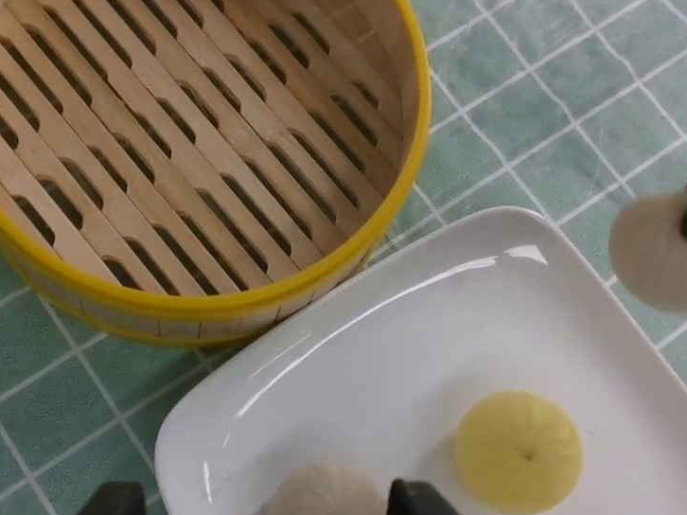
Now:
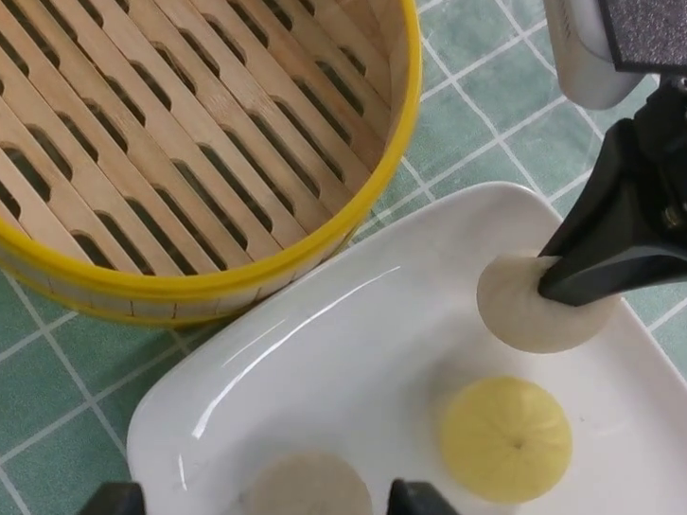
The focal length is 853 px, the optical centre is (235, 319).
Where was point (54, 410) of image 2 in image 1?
[85, 426]
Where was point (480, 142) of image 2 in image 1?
[489, 170]
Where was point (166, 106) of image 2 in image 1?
[190, 140]
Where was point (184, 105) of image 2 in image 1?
[207, 139]
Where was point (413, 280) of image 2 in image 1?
[427, 301]
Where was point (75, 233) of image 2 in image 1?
[105, 258]
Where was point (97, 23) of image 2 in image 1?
[127, 64]
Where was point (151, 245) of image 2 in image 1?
[177, 268]
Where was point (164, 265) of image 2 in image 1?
[188, 287]
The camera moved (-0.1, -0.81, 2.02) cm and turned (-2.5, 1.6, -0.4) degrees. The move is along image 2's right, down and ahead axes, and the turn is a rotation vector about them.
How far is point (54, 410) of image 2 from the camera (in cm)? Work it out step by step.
Same point in image 1: (85, 426)
Lens distortion: small
Corrected for the turn = (85, 426) rotated by (2.5, -1.6, 0.4) degrees = (60, 388)
Parallax in y = 388 - 410 = -22 px
Pixels from centre = 388 - 319 = 69 px
Depth = (focal length * move down - pixels from centre * move ahead) / parallax = (853 * (-0.81) - 69 * 2.02) / (-22) = (-690.93 - 139.38) / (-22) = -830.31 / (-22) = 37.7 cm
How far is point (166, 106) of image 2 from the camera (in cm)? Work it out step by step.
Same point in image 1: (190, 140)
Lens distortion: small
Corrected for the turn = (190, 140) rotated by (2.5, -1.6, 0.4) degrees = (167, 100)
Parallax in y = 100 - 106 = -6 px, too small to triangulate
Estimated depth: about 39.9 cm
